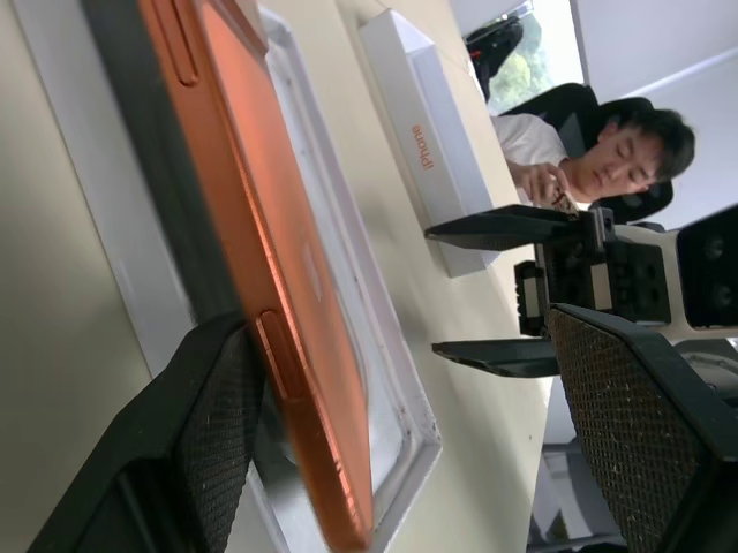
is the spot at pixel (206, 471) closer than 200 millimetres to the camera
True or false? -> true
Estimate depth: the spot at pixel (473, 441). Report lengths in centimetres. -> 25.4 centimetres
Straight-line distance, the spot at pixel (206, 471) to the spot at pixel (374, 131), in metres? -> 0.248 metres
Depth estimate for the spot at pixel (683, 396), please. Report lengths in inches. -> 2.4 inches
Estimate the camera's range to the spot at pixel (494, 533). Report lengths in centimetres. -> 24.0 centimetres
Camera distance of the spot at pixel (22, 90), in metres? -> 0.098 metres
